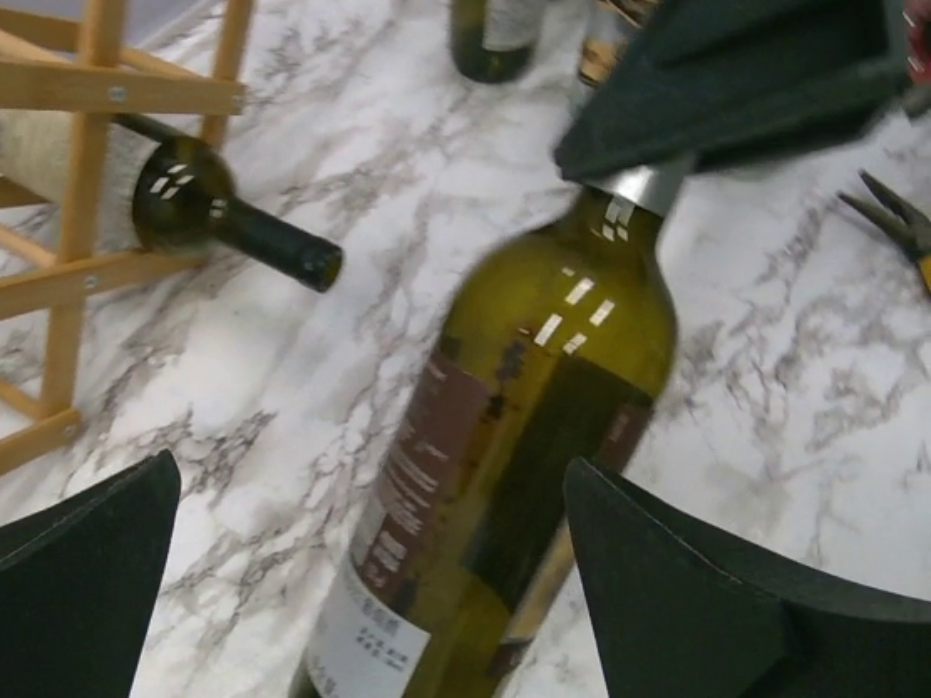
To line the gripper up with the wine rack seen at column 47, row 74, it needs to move 15 cm left.
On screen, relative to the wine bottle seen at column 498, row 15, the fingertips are lower.
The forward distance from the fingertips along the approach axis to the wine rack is 21 cm.
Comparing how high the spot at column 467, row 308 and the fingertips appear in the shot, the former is higher.
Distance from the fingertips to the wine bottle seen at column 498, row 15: 43 cm.
